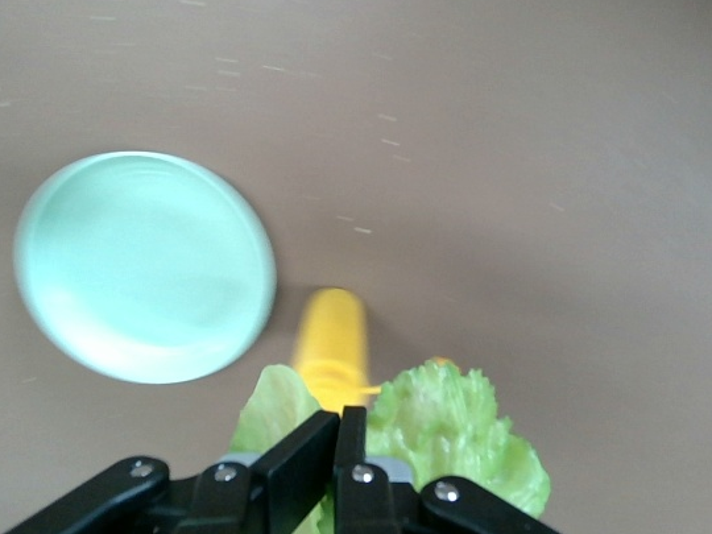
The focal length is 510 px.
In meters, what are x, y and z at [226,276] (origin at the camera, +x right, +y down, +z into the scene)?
(-0.111, 0.008, 0.441)

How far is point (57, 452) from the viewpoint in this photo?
1.635 feet

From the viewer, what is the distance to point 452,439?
17.5cm

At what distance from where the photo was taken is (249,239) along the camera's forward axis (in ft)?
1.388

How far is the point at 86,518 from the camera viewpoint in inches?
3.80

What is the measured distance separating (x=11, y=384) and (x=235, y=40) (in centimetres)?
37.0

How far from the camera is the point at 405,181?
42.5 cm

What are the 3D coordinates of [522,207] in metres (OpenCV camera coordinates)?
(0.144, -0.051, 0.433)

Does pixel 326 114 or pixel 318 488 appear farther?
pixel 326 114

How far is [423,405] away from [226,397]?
345 mm

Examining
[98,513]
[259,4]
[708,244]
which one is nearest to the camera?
[98,513]

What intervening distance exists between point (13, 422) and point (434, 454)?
18.70 inches

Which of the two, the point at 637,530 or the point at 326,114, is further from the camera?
the point at 637,530

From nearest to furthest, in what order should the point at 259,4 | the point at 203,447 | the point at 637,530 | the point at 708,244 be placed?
the point at 259,4
the point at 708,244
the point at 203,447
the point at 637,530

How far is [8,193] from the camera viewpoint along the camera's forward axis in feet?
1.383

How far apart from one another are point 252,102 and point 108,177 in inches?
5.06

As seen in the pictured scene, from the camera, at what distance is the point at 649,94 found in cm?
40.6

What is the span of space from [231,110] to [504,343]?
0.315 m

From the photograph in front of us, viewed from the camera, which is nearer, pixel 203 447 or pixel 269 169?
pixel 269 169

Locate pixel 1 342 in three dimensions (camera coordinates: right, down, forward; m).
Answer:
(-0.316, 0.067, 0.462)

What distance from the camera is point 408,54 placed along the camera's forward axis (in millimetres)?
394

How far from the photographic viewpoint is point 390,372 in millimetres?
478

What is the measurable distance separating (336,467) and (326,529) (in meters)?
0.020
